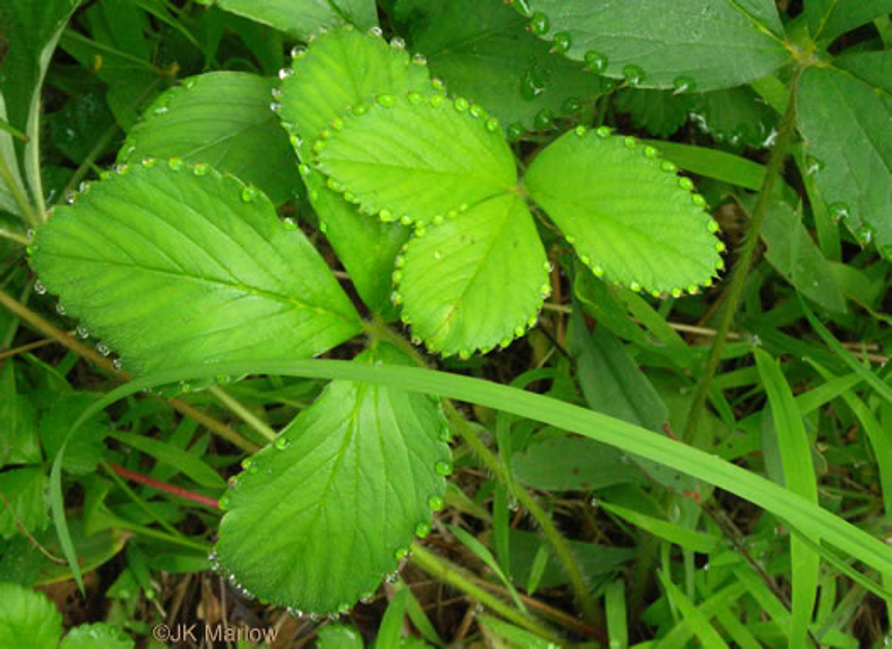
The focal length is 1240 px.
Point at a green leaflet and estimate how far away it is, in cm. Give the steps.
Location: (191, 272)
Edge pixels: (38, 235), (357, 316)
Size in pixels = sqrt((357 - 38)**2 + (316 - 235)**2) = 329 px
Real size ~ 4.0 cm
Distance = focal length * real size / size in pixels = 1240 * 4.0 / 329 = 15.1 cm
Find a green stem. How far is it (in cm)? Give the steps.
Location: (722, 328)
Edge pixels: (631, 609), (799, 68)
Size in pixels = sqrt((799 - 631)**2 + (609 - 68)**2) = 566 px
Real size ~ 7.8 cm
Distance = focal length * real size / size in pixels = 1240 * 7.8 / 566 = 17.1 cm
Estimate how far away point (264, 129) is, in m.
0.174
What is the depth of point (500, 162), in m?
0.157
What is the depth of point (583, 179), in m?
0.156
